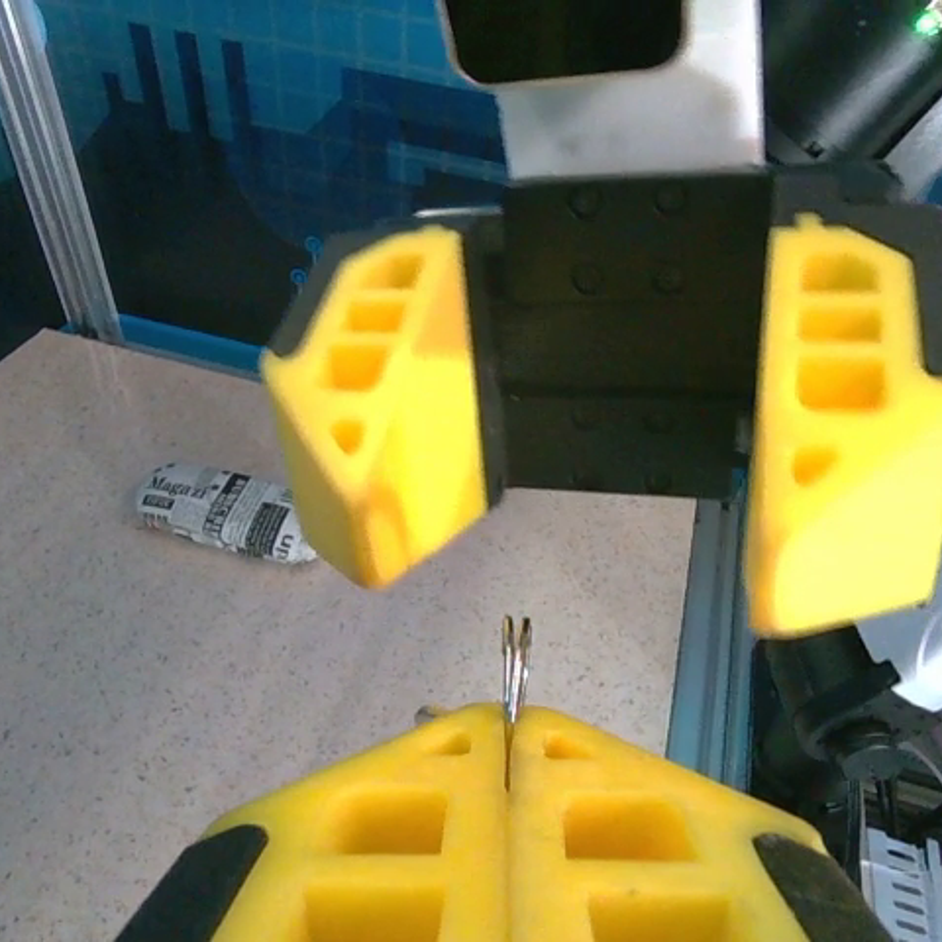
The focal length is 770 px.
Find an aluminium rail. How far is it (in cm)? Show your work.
Position in the image: (709, 628)
Edges: (679, 635), (752, 638)
Apparent span = sqrt((752 - 679)^2 + (638 - 635)^2) = 73 px
Physical span ≈ 5.8 cm
Depth = focal length * physical span / apparent span = 770 * 5.8 / 73 = 61.2 cm
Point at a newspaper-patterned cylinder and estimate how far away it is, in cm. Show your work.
Position in the image: (222, 517)
Edges: (220, 547), (240, 473)
Apparent span = sqrt((240 - 220)^2 + (547 - 473)^2) = 77 px
Physical span ≈ 6.2 cm
Depth = focal length * physical span / apparent span = 770 * 6.2 / 77 = 62.0 cm
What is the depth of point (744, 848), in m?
0.061
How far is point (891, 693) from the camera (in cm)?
39.8
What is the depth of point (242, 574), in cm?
59.9
